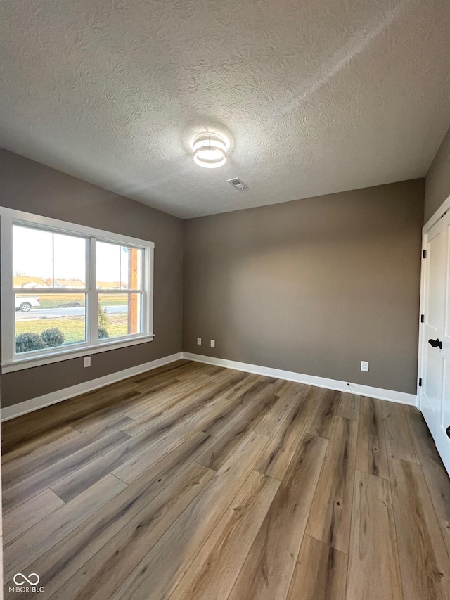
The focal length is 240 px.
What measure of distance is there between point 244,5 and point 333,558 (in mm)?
2700

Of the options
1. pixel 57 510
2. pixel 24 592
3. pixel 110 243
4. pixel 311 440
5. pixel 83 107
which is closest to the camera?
pixel 24 592

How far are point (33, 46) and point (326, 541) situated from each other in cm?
310

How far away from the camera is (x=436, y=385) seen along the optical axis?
2.09m

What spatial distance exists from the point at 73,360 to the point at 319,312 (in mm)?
3174

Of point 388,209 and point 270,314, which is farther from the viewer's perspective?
point 270,314

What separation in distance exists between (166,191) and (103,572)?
3.41 metres

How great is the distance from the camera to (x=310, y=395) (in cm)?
297

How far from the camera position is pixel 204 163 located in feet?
7.00

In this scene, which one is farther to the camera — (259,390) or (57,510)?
(259,390)

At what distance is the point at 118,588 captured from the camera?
42.1 inches

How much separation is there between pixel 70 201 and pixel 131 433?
260 cm

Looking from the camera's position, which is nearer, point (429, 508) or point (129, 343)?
point (429, 508)

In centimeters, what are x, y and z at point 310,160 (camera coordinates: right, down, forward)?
(84, -137, 237)

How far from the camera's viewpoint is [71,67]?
1.44 metres

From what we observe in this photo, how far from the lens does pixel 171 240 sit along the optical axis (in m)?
4.19

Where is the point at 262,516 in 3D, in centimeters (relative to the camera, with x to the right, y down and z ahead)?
(22, 126, 141)

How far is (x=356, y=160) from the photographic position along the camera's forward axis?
2355 mm

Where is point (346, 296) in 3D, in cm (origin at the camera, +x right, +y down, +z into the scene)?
(156, -5, 311)

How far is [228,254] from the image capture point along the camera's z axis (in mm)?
3998

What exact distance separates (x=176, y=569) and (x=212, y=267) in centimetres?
353

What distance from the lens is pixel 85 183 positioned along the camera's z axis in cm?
292

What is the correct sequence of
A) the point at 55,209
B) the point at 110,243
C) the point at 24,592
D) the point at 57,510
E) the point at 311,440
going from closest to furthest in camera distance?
the point at 24,592 < the point at 57,510 < the point at 311,440 < the point at 55,209 < the point at 110,243
